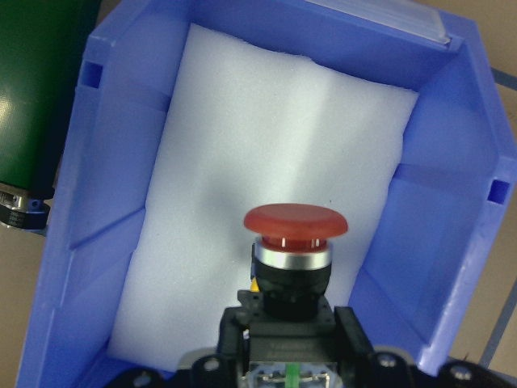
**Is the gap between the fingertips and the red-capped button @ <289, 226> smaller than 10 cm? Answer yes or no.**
Yes.

